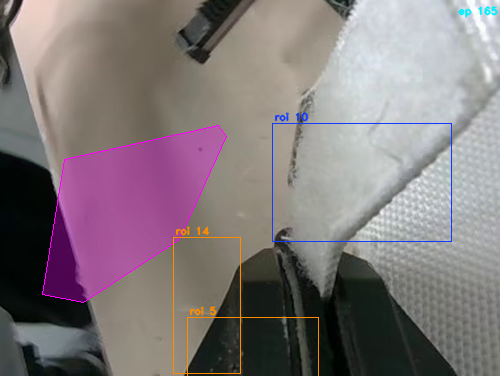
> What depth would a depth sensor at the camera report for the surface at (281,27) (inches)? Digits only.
9
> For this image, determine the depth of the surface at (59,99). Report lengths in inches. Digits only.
13
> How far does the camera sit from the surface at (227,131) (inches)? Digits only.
9
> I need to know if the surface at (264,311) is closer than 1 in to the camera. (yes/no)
no
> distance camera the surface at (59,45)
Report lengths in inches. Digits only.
13
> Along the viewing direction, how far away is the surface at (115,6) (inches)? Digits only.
12
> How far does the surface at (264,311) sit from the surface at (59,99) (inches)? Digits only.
11
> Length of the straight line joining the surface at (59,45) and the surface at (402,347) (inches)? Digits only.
13
